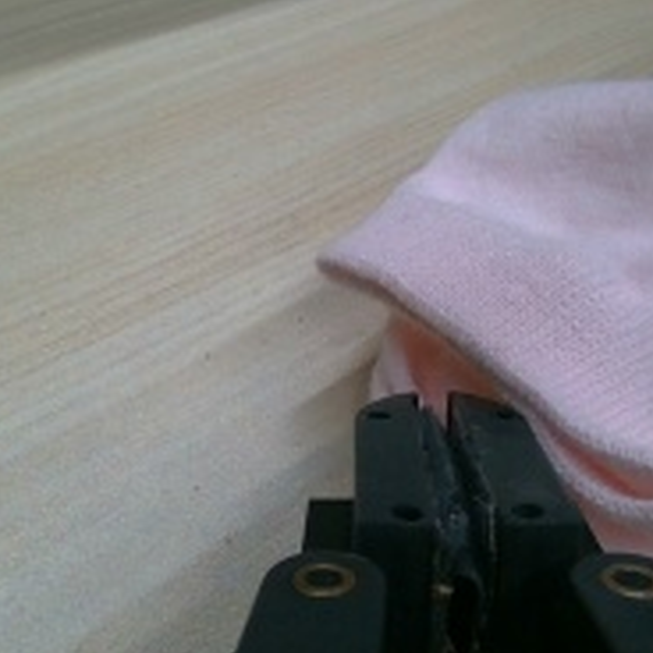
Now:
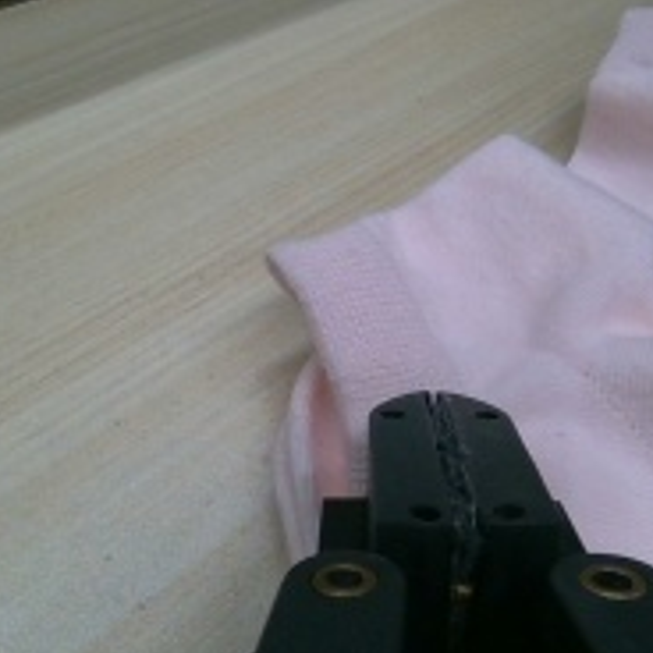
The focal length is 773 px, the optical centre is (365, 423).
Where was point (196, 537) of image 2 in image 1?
[283, 477]
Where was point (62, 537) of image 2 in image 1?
[150, 463]
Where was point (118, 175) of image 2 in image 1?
[213, 108]
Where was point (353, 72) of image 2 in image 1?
[448, 31]
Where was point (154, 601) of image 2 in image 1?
[240, 535]
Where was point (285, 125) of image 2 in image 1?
[380, 77]
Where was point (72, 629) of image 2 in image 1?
[158, 555]
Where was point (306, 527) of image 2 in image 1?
hidden
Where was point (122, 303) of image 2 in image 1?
[214, 236]
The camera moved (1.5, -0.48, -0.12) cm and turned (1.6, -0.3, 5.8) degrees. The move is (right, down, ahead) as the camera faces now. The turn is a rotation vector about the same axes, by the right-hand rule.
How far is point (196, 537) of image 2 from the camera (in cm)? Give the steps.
Match in image 1: (283, 477)
Lens distortion: small
With the camera's turn undone = (283, 477) rotated by (-1.6, 0.3, -5.8) degrees = (294, 506)
Shift in x = 294 - 196 = 98 px
Pixels from centre = 294 - 365 = -71 px
Depth = (focal length × move right - pixels from centre × move ahead) / shift = (773 × 1.5 - (-71) × (-0.12)) / 98 = (1159.5 - 8.52) / 98 = 1150.98 / 98 = 11.7 cm
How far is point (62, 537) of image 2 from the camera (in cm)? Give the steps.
Match in image 1: (150, 463)
Lens distortion: small
With the camera's turn undone = (150, 463) rotated by (-1.6, 0.3, -5.8) degrees = (160, 506)
Shift in x = 160 - 62 = 98 px
Pixels from centre = 160 - 365 = -205 px
Depth = (focal length × move right - pixels from centre × move ahead) / shift = (773 × 1.5 - (-205) × (-0.12)) / 98 = (1159.5 - 24.6) / 98 = 1134.9 / 98 = 11.6 cm
